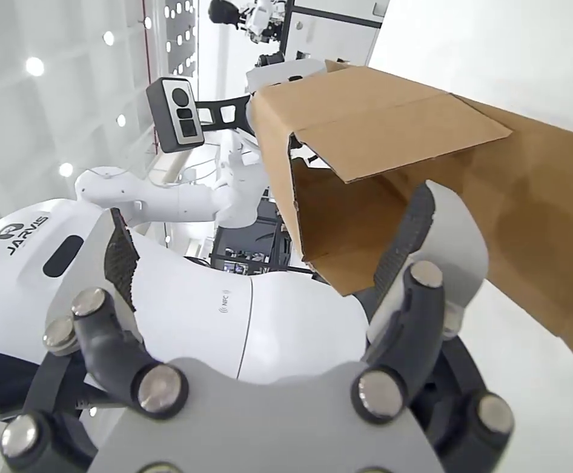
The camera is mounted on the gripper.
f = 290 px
> Estimate the camera's range to the surface at (x=338, y=126). Report lengths in meters.
0.12
> Depth of the surface at (x=84, y=144) from the viewer? Report lengths in meters.
5.05
> What's the z-distance of the surface at (x=224, y=68) from the camera? Report lengths in meters.
6.39
> Any idea how far the surface at (x=338, y=126) is from the surface at (x=546, y=402)? Report lengths in meters.
0.25
> Given the surface at (x=546, y=402) and the surface at (x=119, y=13), return the one farther from the camera.
surface at (x=119, y=13)
> What's the depth to the surface at (x=121, y=164)? Report lengths in meters.
6.18
